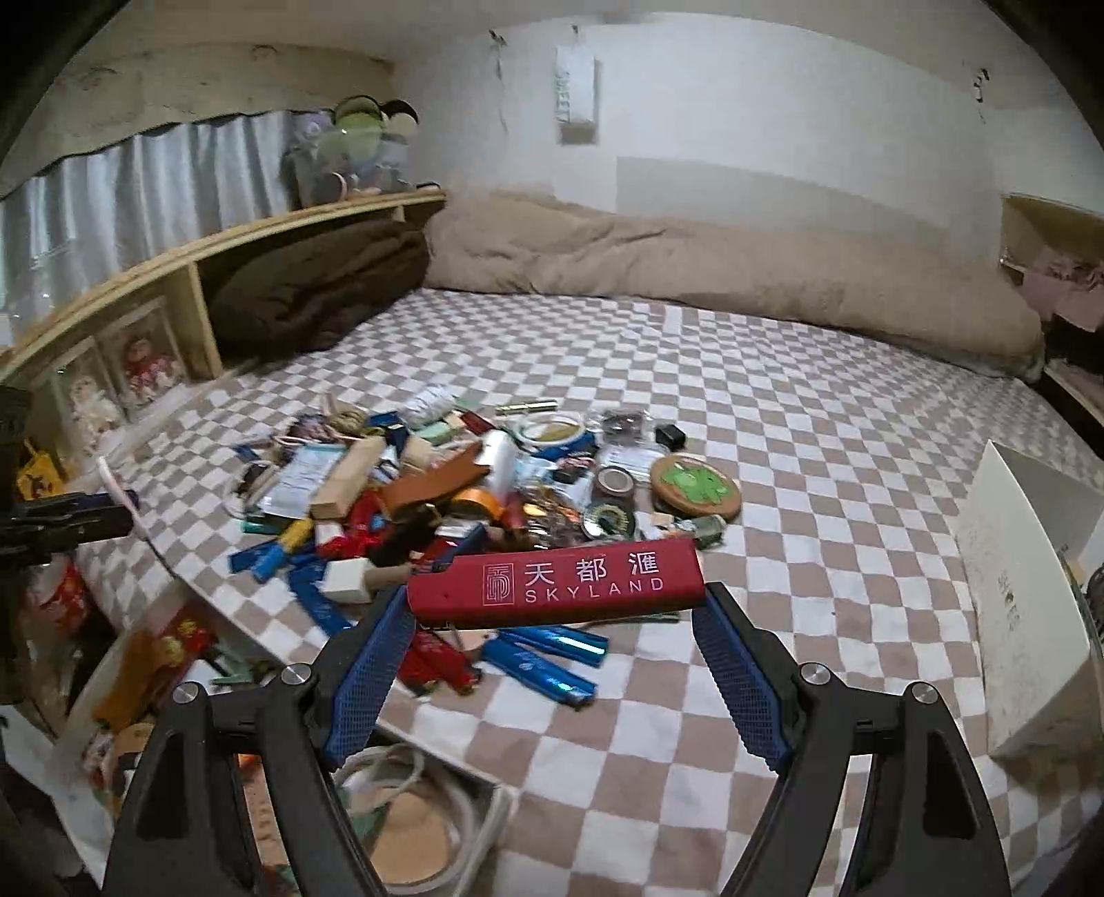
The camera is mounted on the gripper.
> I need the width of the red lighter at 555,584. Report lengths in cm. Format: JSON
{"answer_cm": 2.0}
